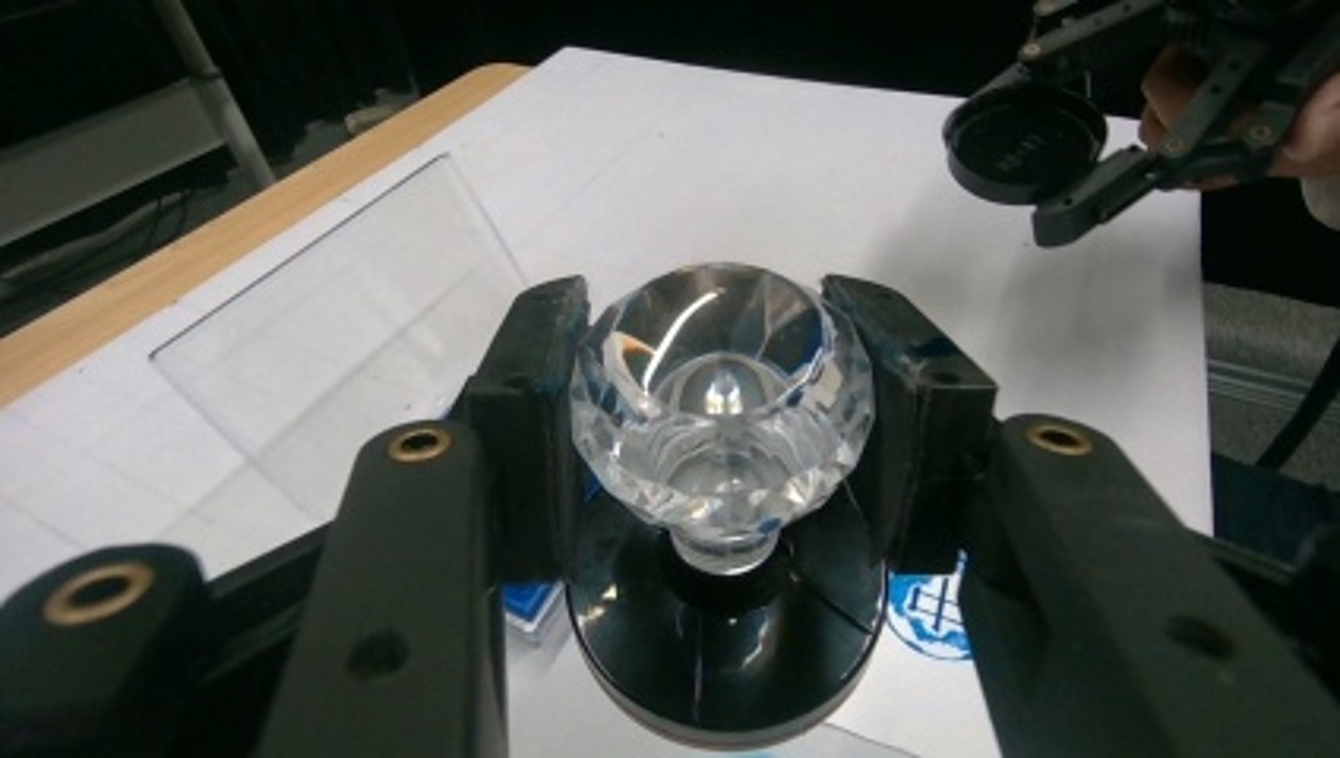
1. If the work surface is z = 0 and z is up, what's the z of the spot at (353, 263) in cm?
7.8 centimetres
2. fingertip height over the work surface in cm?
14.9 centimetres
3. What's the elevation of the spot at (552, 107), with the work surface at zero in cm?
0.0 centimetres
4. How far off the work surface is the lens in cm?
22.1 centimetres
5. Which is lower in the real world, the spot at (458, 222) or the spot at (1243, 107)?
the spot at (458, 222)
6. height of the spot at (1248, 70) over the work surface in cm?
12.4 centimetres
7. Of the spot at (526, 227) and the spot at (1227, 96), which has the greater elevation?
the spot at (1227, 96)
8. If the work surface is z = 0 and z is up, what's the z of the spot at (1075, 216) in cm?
8.5 centimetres
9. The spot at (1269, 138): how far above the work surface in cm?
11.1 centimetres
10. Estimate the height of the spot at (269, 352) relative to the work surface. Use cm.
7.1 centimetres
